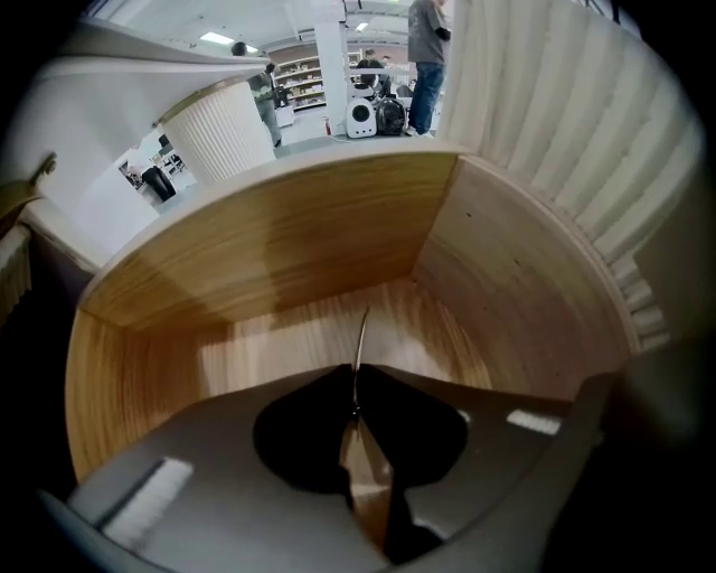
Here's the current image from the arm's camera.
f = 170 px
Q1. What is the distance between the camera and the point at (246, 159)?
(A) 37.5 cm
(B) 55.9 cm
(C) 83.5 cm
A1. A

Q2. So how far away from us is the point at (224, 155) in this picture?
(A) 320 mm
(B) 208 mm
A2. A

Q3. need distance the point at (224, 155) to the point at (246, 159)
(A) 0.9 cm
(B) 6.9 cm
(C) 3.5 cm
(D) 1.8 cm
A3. B

